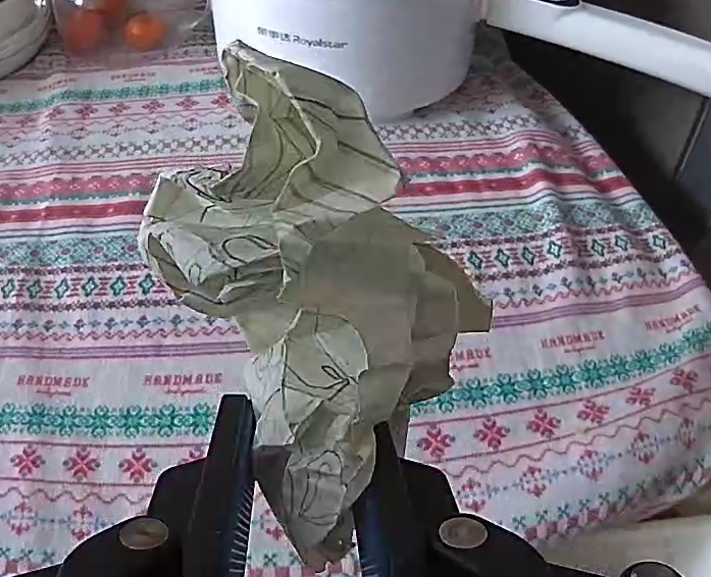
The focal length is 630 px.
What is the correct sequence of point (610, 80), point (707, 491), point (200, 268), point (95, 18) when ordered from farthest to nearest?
point (610, 80) → point (95, 18) → point (707, 491) → point (200, 268)

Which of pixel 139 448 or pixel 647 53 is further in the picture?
pixel 647 53

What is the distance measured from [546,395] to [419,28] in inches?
10.08

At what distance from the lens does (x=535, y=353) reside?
1.084 feet

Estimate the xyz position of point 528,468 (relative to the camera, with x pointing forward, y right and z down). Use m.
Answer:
(0.282, 0.083, 0.085)

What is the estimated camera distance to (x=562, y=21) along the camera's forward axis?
408mm

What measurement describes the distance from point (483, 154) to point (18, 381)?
1.129 feet

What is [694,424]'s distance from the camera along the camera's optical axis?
288mm

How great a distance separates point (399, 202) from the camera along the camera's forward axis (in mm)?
405

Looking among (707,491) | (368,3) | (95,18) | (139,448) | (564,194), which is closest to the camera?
(139,448)

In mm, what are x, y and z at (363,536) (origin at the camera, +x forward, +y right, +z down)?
(92, 2, 38)

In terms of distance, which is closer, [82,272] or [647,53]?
[82,272]

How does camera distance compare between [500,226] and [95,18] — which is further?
[95,18]

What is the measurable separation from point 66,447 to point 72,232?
15.5 centimetres

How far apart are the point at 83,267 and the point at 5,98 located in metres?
0.244

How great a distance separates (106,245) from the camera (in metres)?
0.368

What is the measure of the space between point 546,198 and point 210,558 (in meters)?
0.376

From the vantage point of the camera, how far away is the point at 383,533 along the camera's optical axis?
85 mm

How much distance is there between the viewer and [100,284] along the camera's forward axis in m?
0.348

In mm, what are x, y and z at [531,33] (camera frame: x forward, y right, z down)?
(427, 134, -187)

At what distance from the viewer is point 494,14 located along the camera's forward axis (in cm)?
42.7

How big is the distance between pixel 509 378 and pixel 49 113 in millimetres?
407

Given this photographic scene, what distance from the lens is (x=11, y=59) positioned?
480 millimetres
